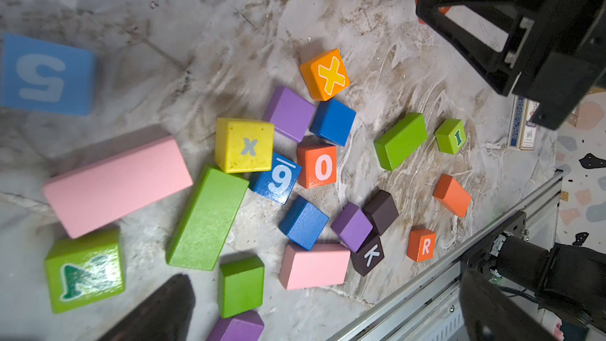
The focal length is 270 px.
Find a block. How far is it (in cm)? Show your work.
Pixel: (93, 194)
Edge pixels: (106, 159), (129, 212)
Span in the image = sqrt((129 - 106)**2 + (212 - 159)**2) = 58 px
Real span ~ 3.0 cm
Depth = focal length * real span / span in the image = 270 * 3.0 / 58 = 14.0 cm
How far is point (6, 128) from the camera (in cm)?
13.0
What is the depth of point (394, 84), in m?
0.27
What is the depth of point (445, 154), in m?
0.34
